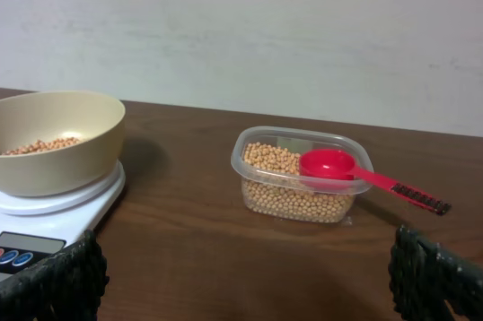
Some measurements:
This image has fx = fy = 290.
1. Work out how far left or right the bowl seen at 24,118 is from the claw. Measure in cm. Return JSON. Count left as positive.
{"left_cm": 27.6}
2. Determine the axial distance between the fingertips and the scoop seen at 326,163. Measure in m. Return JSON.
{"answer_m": 0.250}
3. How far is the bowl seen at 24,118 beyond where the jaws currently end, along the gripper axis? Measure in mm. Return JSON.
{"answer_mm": 278}
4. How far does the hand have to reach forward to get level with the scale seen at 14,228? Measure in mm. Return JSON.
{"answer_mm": 160}
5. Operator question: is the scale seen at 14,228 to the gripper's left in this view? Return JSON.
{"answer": true}
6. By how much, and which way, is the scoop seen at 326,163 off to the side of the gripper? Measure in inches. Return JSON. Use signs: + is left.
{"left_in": -4.0}
